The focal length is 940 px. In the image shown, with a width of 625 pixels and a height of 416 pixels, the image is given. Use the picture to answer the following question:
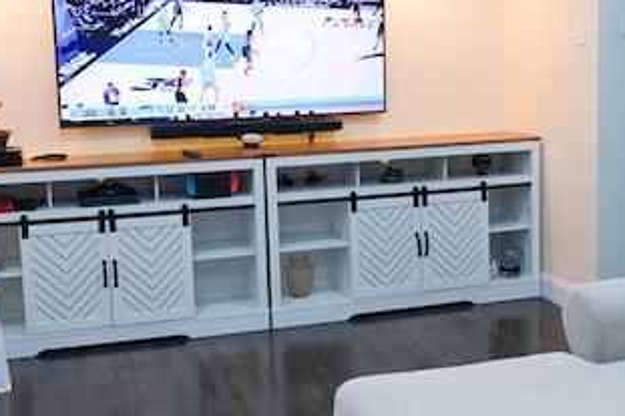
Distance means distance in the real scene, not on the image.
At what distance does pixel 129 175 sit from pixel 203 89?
0.63m

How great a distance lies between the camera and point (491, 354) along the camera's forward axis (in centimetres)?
420

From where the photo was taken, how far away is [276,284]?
4700mm

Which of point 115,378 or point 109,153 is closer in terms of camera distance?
point 115,378

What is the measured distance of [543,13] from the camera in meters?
4.87

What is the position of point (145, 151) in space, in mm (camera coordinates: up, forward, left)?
(289, 4835, 842)

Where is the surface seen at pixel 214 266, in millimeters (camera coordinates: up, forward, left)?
(-300, 4929, 505)

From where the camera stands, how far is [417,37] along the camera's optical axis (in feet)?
16.9

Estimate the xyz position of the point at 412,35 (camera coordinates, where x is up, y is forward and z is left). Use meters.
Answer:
(0.96, 5.14, -0.56)

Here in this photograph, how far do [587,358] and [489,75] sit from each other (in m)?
2.90

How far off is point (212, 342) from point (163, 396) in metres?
0.72

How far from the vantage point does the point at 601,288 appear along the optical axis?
270 centimetres

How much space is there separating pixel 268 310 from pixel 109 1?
5.56 ft

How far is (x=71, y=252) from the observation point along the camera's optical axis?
440 centimetres

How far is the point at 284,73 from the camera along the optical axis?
4849 millimetres

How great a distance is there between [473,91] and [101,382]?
102 inches

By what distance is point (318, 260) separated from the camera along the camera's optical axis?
5.07 m

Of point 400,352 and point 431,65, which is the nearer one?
point 400,352

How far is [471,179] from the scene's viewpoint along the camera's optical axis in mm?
4897

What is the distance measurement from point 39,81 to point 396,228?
1928mm

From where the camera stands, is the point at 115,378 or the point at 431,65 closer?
the point at 115,378
